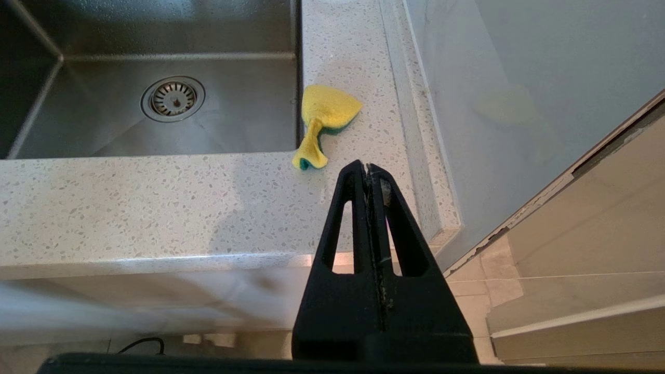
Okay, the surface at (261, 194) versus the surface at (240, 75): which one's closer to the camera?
surface at (261, 194)

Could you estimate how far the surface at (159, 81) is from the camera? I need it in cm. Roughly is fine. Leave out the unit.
63

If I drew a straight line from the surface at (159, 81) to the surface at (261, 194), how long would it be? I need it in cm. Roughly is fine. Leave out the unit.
52

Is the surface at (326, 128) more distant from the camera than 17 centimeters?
yep

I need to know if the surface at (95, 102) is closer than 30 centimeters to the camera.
nope

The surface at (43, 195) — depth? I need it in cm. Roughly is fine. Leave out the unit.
23

